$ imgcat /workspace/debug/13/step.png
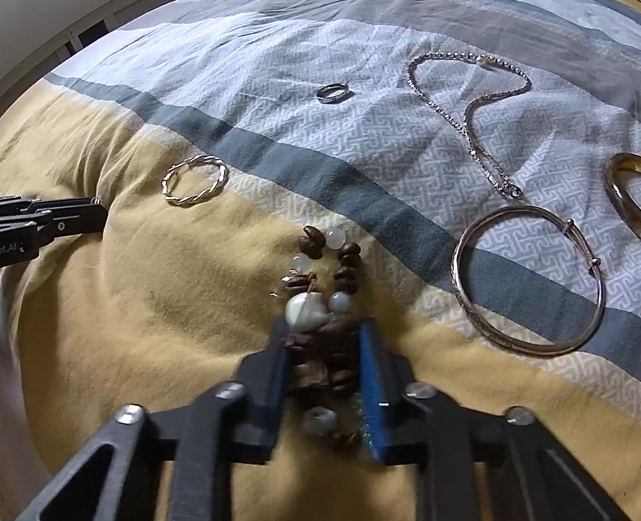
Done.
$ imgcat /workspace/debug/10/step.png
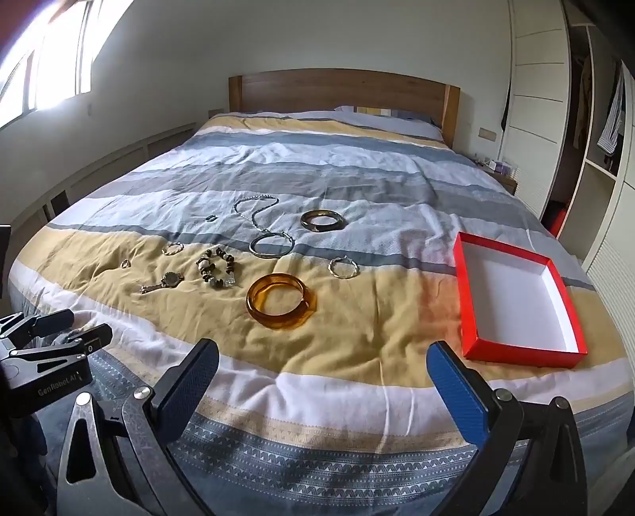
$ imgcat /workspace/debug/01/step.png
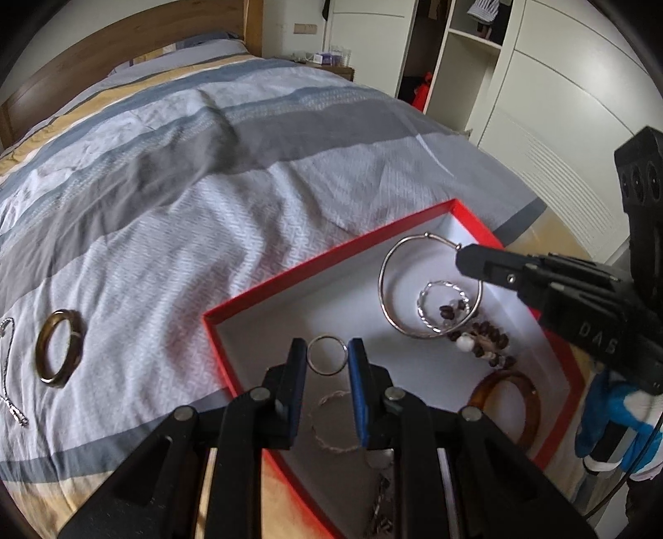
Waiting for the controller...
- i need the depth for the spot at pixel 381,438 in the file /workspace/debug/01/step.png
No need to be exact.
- The camera is separated from the spot at pixel 381,438 in the file /workspace/debug/01/step.png by 66 millimetres.
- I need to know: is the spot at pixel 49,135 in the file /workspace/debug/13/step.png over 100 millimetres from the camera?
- Yes.
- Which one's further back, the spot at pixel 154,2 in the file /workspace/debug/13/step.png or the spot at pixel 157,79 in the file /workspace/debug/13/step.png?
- Measured from the camera, the farther of the spot at pixel 154,2 in the file /workspace/debug/13/step.png and the spot at pixel 157,79 in the file /workspace/debug/13/step.png is the spot at pixel 154,2 in the file /workspace/debug/13/step.png.
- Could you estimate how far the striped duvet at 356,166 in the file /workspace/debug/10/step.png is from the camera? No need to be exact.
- The striped duvet at 356,166 in the file /workspace/debug/10/step.png appears at a camera distance of 697 millimetres.
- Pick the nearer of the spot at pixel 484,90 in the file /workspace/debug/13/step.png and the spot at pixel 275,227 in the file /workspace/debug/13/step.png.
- Between the spot at pixel 484,90 in the file /workspace/debug/13/step.png and the spot at pixel 275,227 in the file /workspace/debug/13/step.png, the lens is nearest to the spot at pixel 275,227 in the file /workspace/debug/13/step.png.
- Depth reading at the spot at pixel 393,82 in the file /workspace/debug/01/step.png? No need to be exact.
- In camera coordinates, the spot at pixel 393,82 in the file /workspace/debug/01/step.png has a depth of 1027 millimetres.
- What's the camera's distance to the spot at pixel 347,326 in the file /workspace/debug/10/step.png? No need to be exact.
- From where the picture was taken, the spot at pixel 347,326 in the file /workspace/debug/10/step.png is about 257 millimetres away.
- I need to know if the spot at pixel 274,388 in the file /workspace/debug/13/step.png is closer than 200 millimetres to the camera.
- Yes.
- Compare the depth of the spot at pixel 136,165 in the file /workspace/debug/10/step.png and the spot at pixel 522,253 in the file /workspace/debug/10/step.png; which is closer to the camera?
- Checking the spot at pixel 136,165 in the file /workspace/debug/10/step.png against the spot at pixel 522,253 in the file /workspace/debug/10/step.png, the one with less depth is the spot at pixel 522,253 in the file /workspace/debug/10/step.png.
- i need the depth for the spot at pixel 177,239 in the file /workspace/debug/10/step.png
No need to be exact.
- Along the camera's viewing axis, the spot at pixel 177,239 in the file /workspace/debug/10/step.png is 375 millimetres out.
